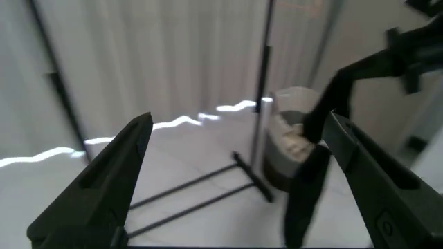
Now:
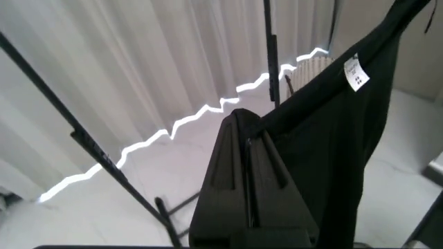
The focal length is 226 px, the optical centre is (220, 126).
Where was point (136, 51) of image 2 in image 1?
[131, 42]
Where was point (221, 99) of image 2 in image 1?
[201, 114]
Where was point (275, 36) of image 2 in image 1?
[269, 47]
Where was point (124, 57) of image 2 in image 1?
[117, 44]
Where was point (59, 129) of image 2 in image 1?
[23, 98]
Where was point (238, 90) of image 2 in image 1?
[218, 109]
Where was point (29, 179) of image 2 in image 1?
out of view
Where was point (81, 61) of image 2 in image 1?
[72, 34]
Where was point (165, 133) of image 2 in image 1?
hidden
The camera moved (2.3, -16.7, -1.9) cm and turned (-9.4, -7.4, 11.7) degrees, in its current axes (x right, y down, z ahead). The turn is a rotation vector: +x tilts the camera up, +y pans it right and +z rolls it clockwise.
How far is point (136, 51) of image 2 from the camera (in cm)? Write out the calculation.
Match in image 1: (131, 42)
Lens distortion: small
Corrected for the turn = (131, 42) rotated by (9.4, 7.4, -11.7) degrees = (139, 20)
Disparity in y = 20 − 51 = -31 px
Pixels from centre = 20 − 126 = -106 px
Depth = (focal length × move down − pixels from centre × move ahead) ÷ disparity = (226 × (-16.7) − (-106) × (-1.9)) ÷ (-31) = (-3774.2 − 201.4) ÷ (-31) = -3975.6 ÷ (-31) = 128.2 cm
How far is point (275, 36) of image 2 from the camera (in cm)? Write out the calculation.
Match in image 1: (269, 47)
Lens distortion: small
Corrected for the turn = (269, 47) rotated by (9.4, 7.4, -11.7) degrees = (282, -14)
Disparity in y = -14 − 36 = -50 px
Pixels from centre = -14 − 126 = -140 px
Depth = (focal length × move down − pixels from centre × move ahead) ÷ disparity = (226 × (-16.7) − (-140) × (-1.9)) ÷ (-50) = (-3774.2 − 266) ÷ (-50) = -4040.2 ÷ (-50) = 80.8 cm
